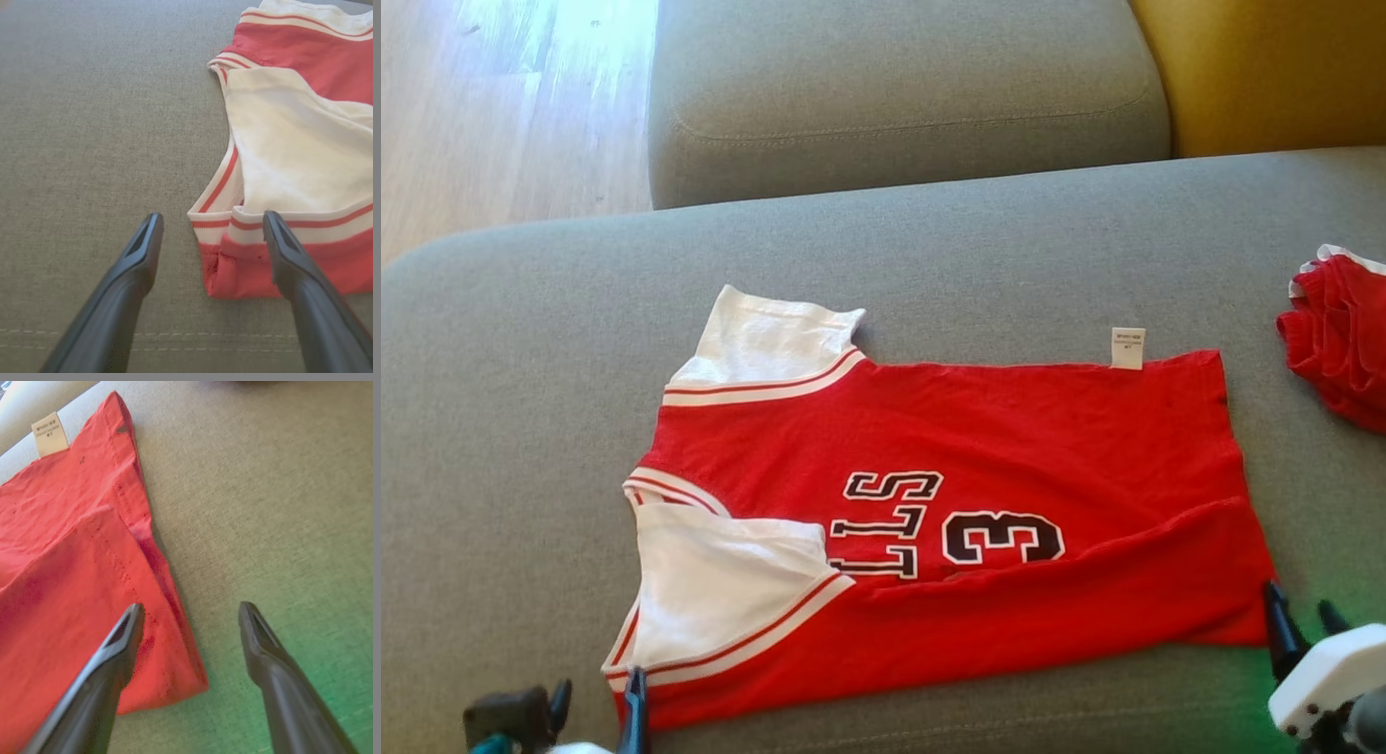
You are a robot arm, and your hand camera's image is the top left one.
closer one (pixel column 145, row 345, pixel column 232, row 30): pixel column 145, row 345
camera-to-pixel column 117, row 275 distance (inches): 3.0
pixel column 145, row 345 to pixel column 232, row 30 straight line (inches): 10.6
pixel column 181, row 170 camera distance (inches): 6.1
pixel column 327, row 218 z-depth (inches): 4.9
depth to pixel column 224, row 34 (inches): 9.5
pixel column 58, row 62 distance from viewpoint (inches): 8.3
